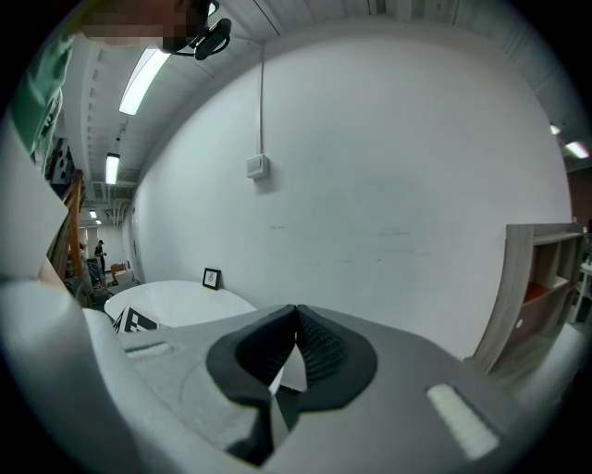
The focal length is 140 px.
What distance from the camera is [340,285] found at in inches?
18.92

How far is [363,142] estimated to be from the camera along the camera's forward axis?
40.9cm

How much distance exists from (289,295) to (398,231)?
0.48m

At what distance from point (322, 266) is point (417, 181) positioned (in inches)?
17.39

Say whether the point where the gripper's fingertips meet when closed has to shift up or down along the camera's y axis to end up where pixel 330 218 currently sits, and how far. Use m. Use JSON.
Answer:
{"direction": "up", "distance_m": 0.115}

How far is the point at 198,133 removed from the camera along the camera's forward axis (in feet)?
2.55

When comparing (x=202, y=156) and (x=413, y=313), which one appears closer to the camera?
(x=413, y=313)

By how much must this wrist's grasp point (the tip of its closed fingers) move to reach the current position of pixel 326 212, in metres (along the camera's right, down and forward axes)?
(0.112, -0.138, 0.376)

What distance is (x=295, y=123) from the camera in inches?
19.52

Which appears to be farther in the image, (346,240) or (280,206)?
(280,206)

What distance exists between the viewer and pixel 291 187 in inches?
20.74

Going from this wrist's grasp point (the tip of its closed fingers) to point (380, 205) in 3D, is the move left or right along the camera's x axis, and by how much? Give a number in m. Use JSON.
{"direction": "right", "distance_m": 0.280}

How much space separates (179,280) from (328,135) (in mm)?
1499

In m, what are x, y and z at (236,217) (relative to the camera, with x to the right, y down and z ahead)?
(-0.300, -0.096, 0.651)

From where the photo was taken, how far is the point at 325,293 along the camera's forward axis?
0.51 metres

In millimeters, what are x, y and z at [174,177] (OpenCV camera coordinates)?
(-1086, -524, 942)

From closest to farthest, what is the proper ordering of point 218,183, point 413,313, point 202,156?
1. point 413,313
2. point 218,183
3. point 202,156

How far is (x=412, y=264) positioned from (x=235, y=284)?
31.29 inches

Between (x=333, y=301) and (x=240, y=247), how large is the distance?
0.49m

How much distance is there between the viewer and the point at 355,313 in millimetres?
463

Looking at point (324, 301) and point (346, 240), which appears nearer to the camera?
point (346, 240)

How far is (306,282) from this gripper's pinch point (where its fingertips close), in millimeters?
446

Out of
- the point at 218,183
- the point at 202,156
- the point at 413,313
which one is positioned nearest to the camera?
the point at 413,313

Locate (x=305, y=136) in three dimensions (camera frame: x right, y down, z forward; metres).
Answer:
(0.034, -0.398, 0.486)

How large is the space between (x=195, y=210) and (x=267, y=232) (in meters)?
0.61

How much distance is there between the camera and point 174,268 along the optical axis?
103.2 centimetres

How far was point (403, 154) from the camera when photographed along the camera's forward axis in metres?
0.36
